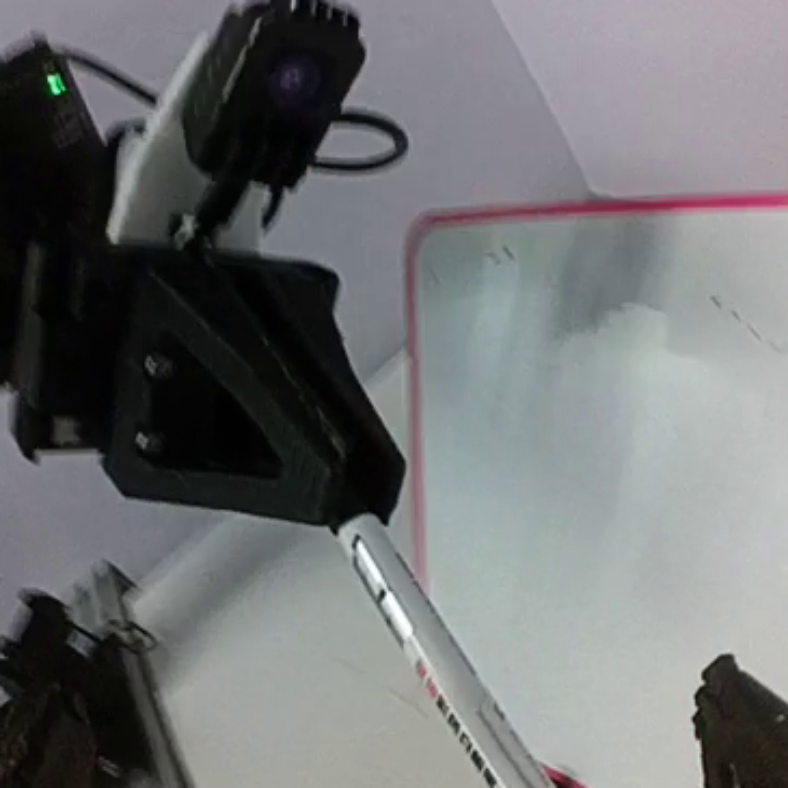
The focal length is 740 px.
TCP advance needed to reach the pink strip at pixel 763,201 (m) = 0.18
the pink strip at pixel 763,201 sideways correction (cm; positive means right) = 13
